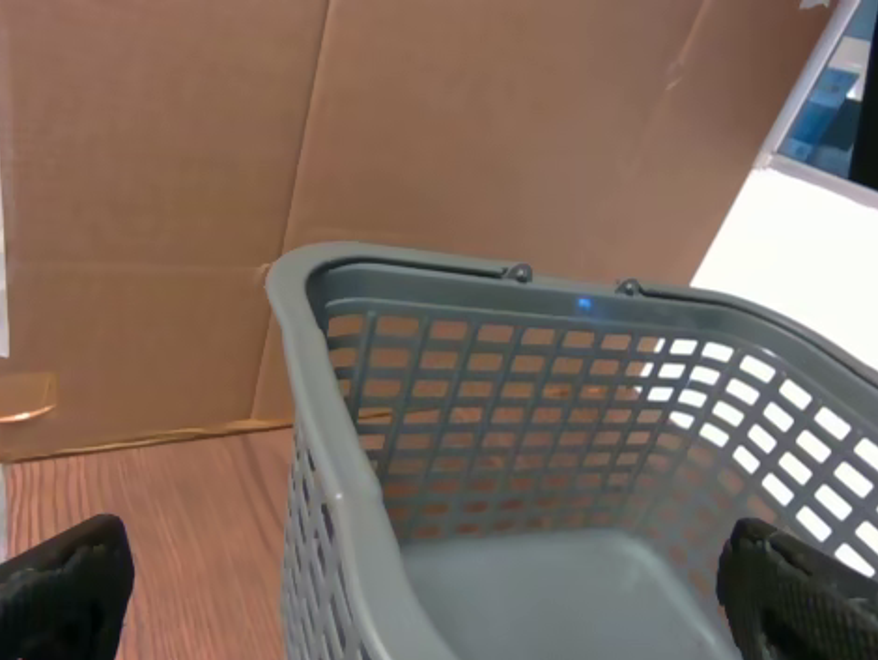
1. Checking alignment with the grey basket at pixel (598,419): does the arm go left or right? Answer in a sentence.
The grey basket lies to the gripper's right.
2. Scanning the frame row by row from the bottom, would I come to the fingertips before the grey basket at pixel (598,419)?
Yes.
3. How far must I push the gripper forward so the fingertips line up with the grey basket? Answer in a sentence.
Ignoring sideways offset, the grey basket is ahead of the fingertips along the gripper's pointing direction by 13.3in.
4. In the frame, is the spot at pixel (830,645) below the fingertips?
Yes.
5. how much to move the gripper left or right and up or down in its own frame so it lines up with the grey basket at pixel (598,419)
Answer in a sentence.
In the gripper frame, pointing the fingers straight at the grey basket at pixel (598,419) calls for a shift of 5.5in to the right and 7.9in down.
